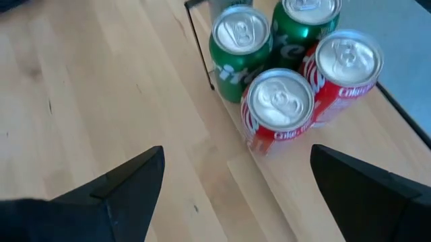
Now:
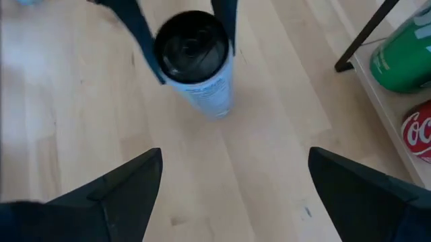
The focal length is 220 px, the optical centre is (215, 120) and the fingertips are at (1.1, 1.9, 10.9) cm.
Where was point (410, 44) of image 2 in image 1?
[220, 81]
